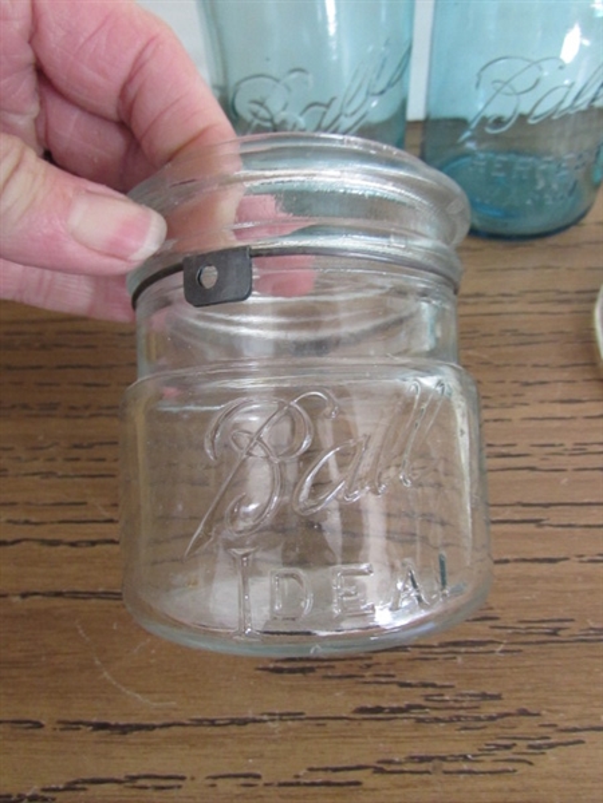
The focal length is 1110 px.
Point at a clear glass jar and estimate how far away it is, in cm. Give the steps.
Pixel: (303, 403)
Edges: (303, 138), (303, 652)
Size in pixels = 652 - 138 = 514 px
True size: about 10.4 cm
Depth = focal length * true size / size in pixels = 1110 * 10.4 / 514 = 22.5 cm
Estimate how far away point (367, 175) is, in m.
0.222
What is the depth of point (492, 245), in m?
0.292
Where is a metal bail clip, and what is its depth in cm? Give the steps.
Pixel: (217, 276)
Edges: (184, 287), (251, 268)
Size in pixels = sqrt((251 - 184)^2 + (287 - 268)^2) = 70 px
True size: about 1.4 cm
Depth = focal length * true size / size in pixels = 1110 * 1.4 / 70 = 22.2 cm
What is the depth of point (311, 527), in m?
0.220
